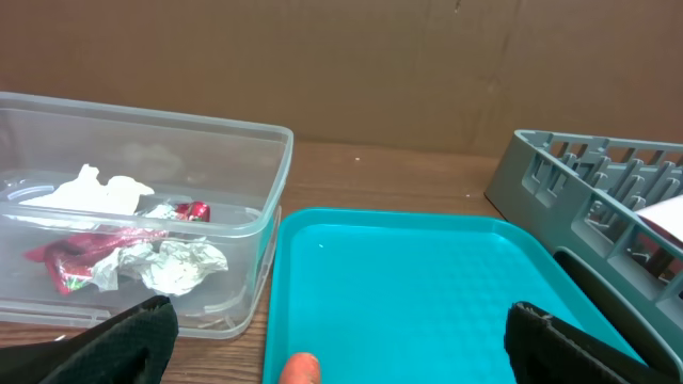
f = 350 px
Depth to the spot at pixel x=653, y=291, please. Report lengths in inches.
Answer:
11.4 in.
How far does the spot at pixel x=344, y=298 lie from the point of view of this shot? Report lengths in inches.
Answer:
12.3 in.
depth of the spot at pixel x=301, y=94
Report lengths in inches.
Answer:
23.0 in.
Guess how far the spot at pixel x=455, y=222 is from the lens. Report lengths in inches.
Answer:
16.8 in.
The spot at pixel x=301, y=94 to the spot at pixel x=572, y=117, how far? Report lengths in inches.
Answer:
19.8 in.
please estimate depth for the spot at pixel x=509, y=195
Report lengths in inches.
Answer:
18.4 in.
What's the depth of the spot at pixel x=572, y=117 in this frame? Report lengths in inches.
Answer:
25.3 in.
